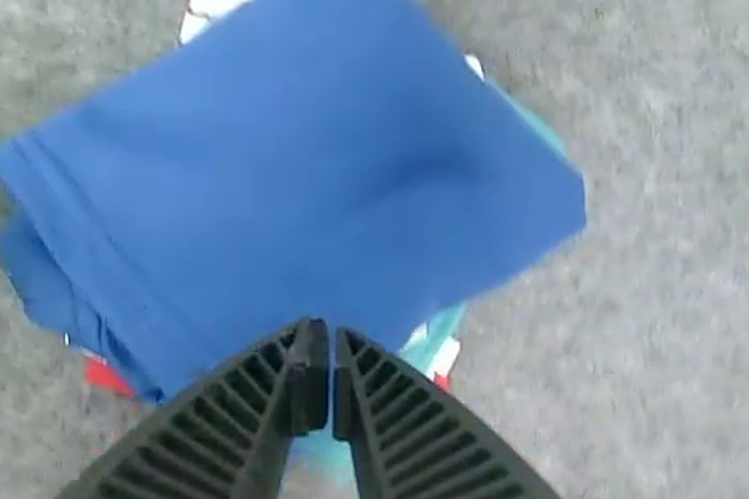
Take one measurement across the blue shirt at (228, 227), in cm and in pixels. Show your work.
Physical size ≈ 17.0 cm
Opposite edges: (58, 331), (478, 77)
Apparent size = √((478 - 58)² + (331 - 77)²) = 491 px
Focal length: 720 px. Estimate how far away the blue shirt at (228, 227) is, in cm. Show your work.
Distance from the camera = focal length · physical size / apparent size = 720 · 17.0 / 491 = 24.9 cm
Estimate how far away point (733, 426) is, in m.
0.38
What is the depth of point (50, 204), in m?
0.23
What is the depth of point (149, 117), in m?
0.25
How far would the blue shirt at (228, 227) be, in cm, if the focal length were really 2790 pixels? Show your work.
Distance from the camera = focal length · physical size / apparent size = 2790 · 17.0 / 491 = 96.6 cm
